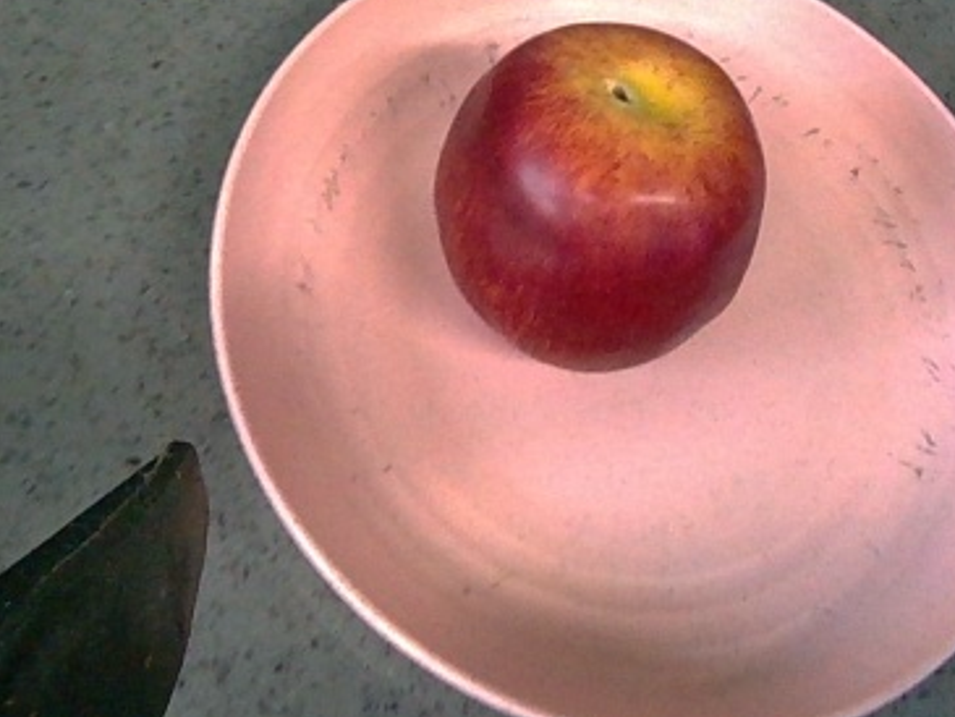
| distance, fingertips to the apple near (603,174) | 13.1 cm. |
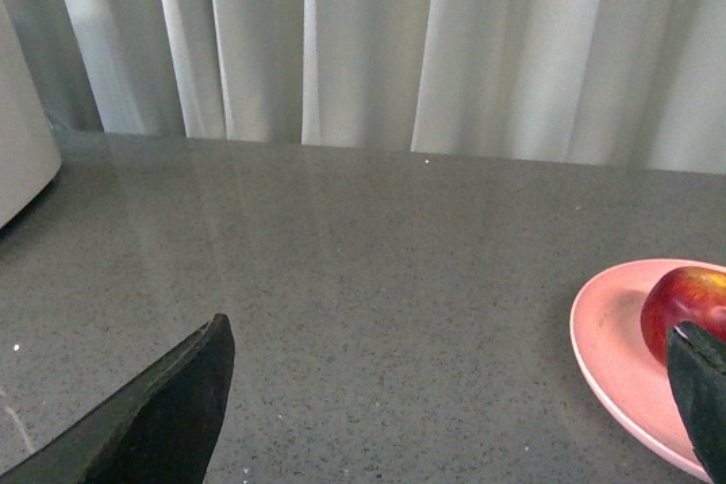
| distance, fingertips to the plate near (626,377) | 35.2 cm. |
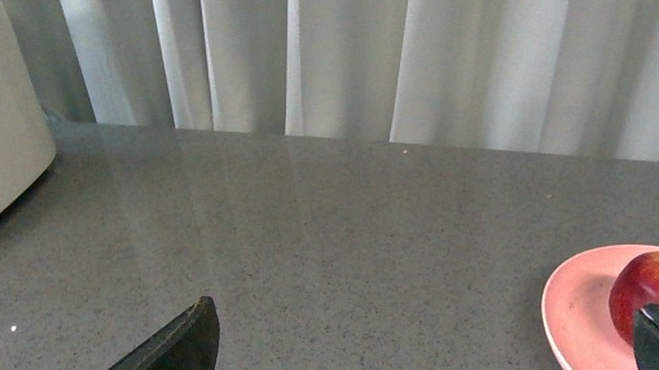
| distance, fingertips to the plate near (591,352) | 35.5 cm. |
